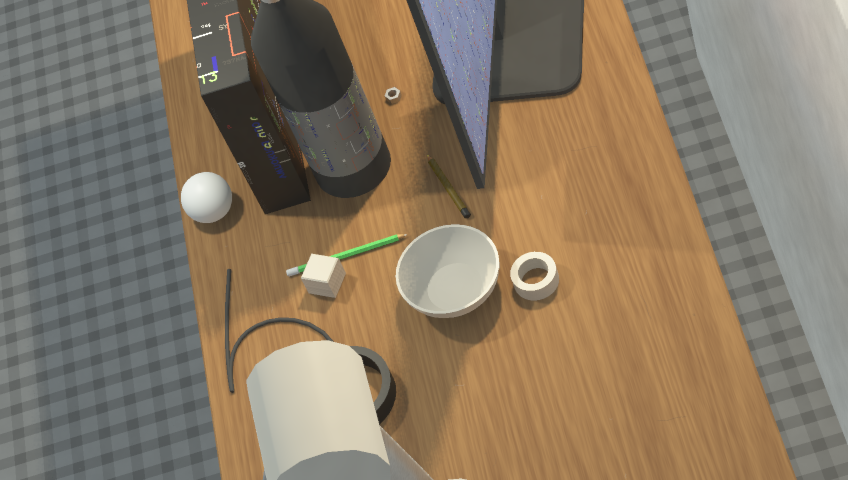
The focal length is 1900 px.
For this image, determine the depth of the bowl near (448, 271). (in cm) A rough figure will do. 201 centimeters.
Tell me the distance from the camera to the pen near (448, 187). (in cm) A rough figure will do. 206 centimeters.
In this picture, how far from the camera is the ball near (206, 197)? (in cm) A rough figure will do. 208 centimeters.
